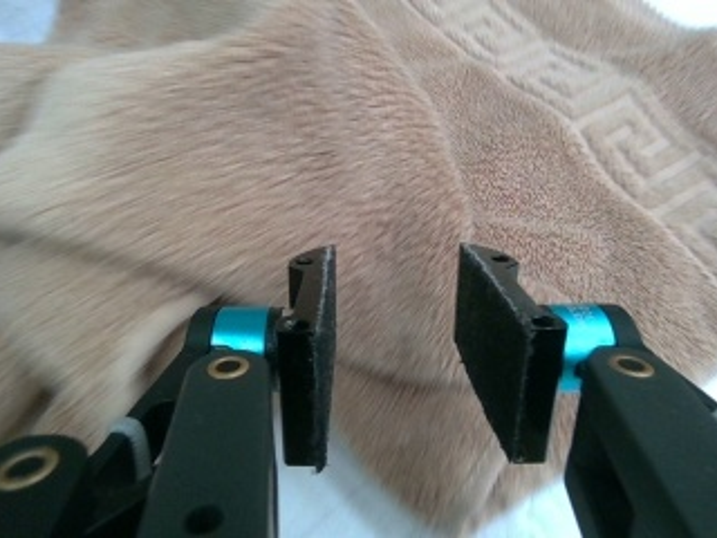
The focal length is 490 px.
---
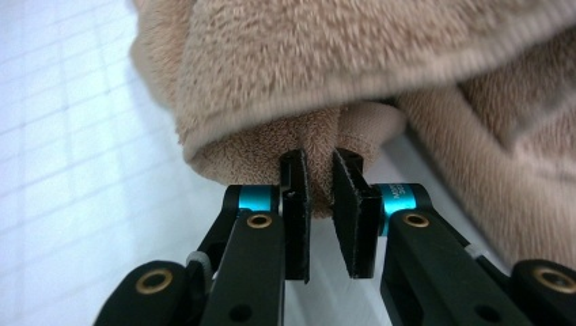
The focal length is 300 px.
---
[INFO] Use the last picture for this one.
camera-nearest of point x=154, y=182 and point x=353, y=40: point x=353, y=40
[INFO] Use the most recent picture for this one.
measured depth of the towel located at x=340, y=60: 8 cm
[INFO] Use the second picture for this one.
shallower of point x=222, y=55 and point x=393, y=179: point x=222, y=55
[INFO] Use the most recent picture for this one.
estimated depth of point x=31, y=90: 17 cm
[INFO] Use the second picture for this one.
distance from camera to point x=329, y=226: 10 cm
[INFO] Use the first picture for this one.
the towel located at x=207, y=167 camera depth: 18 cm
